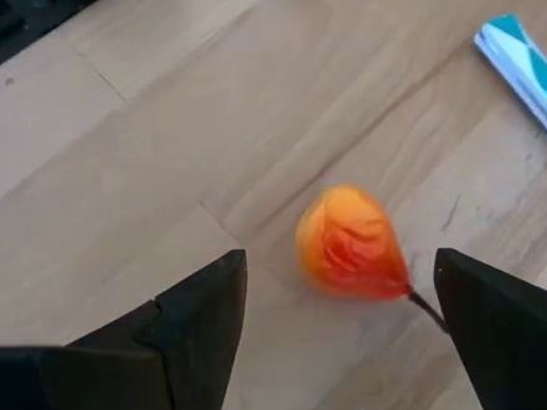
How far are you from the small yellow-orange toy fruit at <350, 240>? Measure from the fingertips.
Roughly 0.9 cm
